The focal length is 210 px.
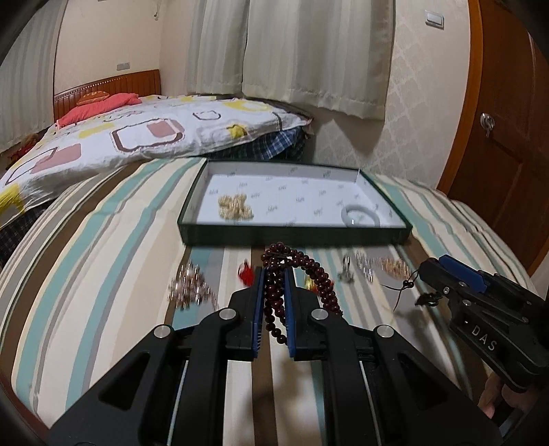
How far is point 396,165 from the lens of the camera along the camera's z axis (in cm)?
84.9

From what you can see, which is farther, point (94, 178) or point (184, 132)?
point (184, 132)

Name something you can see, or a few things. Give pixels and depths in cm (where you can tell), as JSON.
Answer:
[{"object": "silvery chain", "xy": [188, 284]}, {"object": "wooden door", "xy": [507, 154]}, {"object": "dark green tray", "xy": [294, 236], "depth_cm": 25.6}, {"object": "dark red bead necklace", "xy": [309, 266]}, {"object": "white bangle", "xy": [361, 214]}, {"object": "patterned quilt", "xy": [120, 137], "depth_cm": 52.7}]

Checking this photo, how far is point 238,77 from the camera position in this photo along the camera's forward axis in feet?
3.74

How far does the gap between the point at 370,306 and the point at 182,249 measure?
0.757 ft

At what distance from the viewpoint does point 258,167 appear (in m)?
0.41

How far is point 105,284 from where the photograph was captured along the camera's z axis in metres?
0.18

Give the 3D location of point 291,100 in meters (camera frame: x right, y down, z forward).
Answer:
(0.085, -0.598, 0.919)

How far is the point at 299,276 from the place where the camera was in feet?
0.76

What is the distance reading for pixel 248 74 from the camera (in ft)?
3.53

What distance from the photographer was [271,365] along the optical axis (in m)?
0.15

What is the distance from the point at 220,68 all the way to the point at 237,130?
0.74 metres

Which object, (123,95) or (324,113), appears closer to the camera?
(324,113)

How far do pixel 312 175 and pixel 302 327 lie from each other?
39.4 cm

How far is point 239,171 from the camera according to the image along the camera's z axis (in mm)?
414

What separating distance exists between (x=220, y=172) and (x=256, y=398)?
385mm

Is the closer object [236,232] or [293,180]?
[236,232]

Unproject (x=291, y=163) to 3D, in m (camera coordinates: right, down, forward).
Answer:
(0.035, -0.119, 0.424)
